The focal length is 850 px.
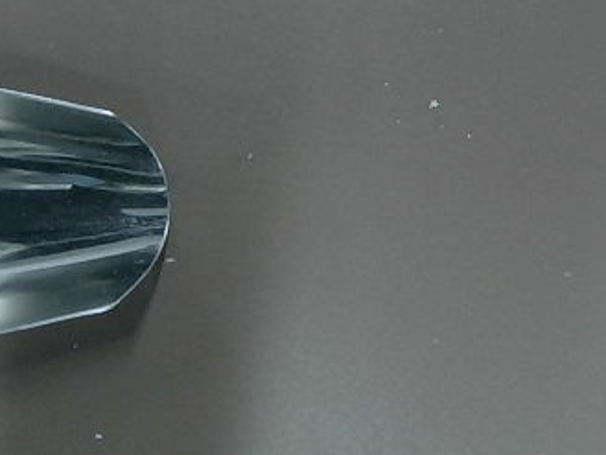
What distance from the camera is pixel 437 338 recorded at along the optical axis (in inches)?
12.53

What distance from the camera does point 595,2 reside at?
11.92 inches

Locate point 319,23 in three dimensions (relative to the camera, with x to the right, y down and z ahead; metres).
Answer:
(0.006, -0.076, 0.315)

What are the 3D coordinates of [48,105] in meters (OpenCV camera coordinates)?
(-0.091, -0.044, 0.316)

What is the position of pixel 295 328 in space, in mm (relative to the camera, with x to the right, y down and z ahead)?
(-2, 38, 324)

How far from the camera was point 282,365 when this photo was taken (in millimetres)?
326

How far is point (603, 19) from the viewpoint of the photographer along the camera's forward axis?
0.303m

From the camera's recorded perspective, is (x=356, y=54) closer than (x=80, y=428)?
Yes

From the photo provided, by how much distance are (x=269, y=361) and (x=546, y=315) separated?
0.345 ft

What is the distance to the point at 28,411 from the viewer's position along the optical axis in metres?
0.338

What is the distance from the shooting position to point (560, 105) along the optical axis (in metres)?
0.307

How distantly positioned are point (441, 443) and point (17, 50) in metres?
0.217

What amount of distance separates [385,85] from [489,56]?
40 mm

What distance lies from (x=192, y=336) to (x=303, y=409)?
0.164 feet

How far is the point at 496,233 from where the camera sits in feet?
1.027

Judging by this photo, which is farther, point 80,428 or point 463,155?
point 80,428

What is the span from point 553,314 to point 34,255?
19.2 centimetres

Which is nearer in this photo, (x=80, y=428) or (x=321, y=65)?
(x=321, y=65)

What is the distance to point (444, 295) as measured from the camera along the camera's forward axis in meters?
0.317

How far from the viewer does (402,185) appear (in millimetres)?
316

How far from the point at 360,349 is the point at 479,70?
11.3 cm
